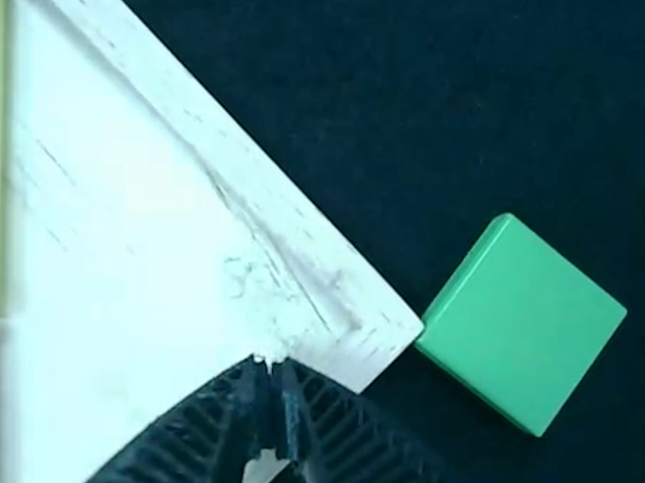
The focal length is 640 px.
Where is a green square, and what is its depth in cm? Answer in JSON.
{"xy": [524, 322], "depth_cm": 14.2}
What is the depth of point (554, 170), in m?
0.151
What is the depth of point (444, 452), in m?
0.148
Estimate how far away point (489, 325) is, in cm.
14.1
